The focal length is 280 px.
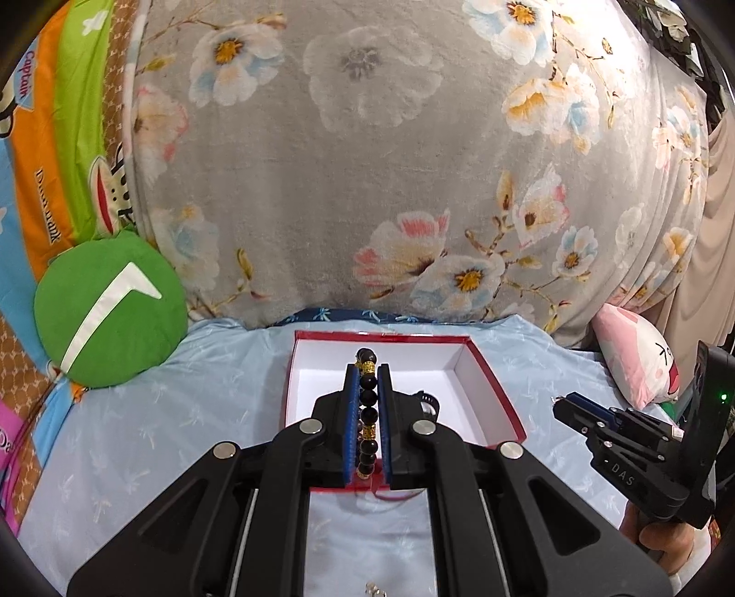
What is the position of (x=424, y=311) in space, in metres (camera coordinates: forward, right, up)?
(0.656, 0.134, -0.032)

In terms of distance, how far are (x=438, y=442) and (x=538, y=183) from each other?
0.595 meters

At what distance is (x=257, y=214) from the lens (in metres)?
0.463

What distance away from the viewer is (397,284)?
0.597 meters

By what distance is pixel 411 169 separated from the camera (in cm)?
44.0

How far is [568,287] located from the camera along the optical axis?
0.638 metres

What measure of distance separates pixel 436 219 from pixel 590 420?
43.1 centimetres

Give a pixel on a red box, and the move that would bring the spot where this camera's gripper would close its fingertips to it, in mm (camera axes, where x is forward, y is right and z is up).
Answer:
(505, 404), offset (255, 218, -133)

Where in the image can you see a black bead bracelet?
[367,408]

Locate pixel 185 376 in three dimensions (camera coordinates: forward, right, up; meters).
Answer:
(0.434, -0.339, -0.146)

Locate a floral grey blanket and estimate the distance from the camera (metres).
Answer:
(367, 160), 0.426 metres

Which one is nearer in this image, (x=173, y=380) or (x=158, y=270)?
(x=173, y=380)

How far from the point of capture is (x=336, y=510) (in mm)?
286

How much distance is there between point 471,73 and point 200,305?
721 mm

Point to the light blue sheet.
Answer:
(206, 404)

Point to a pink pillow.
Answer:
(638, 358)

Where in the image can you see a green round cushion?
(110, 312)

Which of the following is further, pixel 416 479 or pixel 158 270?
pixel 158 270

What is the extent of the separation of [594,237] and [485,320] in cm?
39.0

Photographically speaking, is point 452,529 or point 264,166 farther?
point 264,166

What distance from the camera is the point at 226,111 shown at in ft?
1.130

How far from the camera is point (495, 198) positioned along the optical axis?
19.30 inches

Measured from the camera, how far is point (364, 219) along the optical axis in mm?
492
